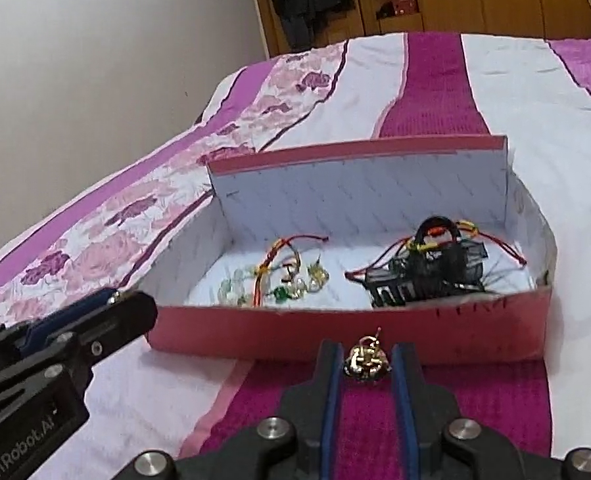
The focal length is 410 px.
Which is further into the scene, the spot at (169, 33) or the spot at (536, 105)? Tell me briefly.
Probably the spot at (169, 33).
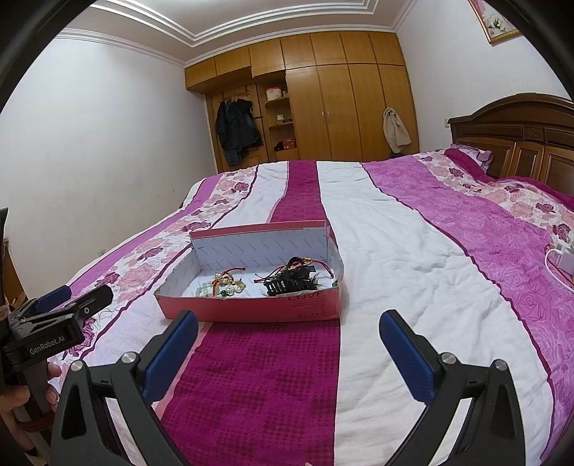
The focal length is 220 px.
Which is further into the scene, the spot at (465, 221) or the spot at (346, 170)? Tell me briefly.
Probably the spot at (346, 170).
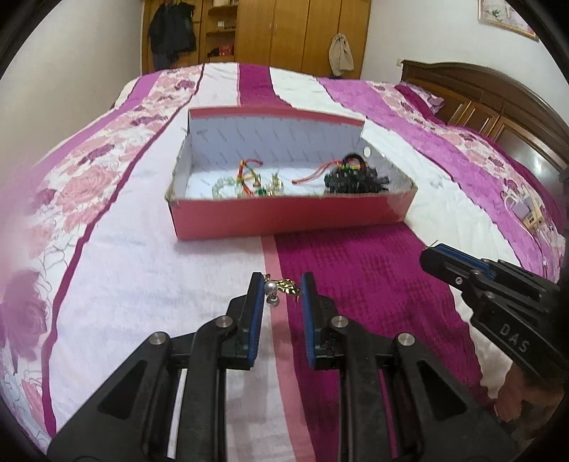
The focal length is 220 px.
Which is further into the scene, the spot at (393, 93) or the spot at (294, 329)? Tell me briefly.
Probably the spot at (393, 93).
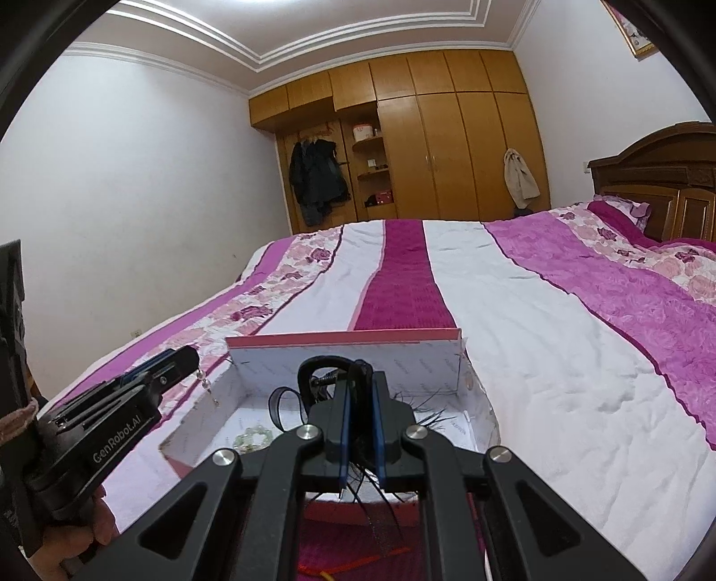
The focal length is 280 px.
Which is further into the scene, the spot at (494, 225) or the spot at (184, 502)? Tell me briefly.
Probably the spot at (494, 225).
